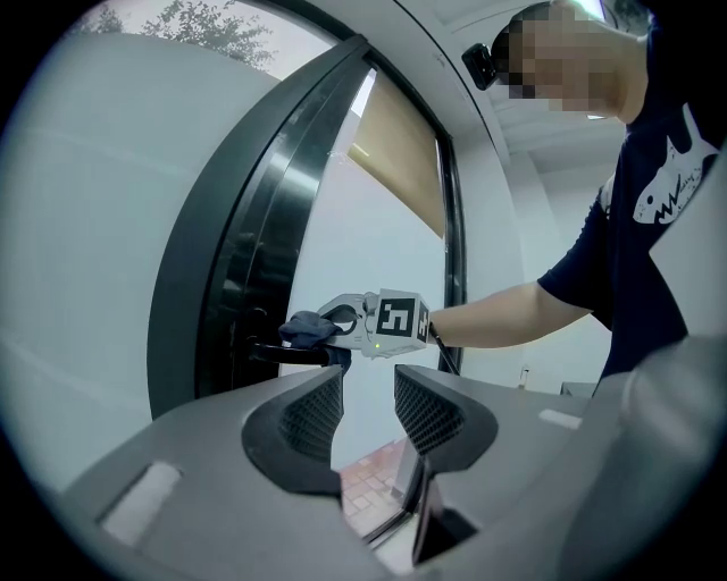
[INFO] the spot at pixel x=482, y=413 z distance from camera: 0.05 m
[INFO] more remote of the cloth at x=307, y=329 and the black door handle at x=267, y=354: The cloth
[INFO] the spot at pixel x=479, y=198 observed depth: 0.82 m
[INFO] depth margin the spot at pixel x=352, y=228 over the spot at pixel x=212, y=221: 0.23 m
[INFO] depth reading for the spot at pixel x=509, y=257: 0.69 m
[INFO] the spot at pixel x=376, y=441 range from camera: 0.41 m
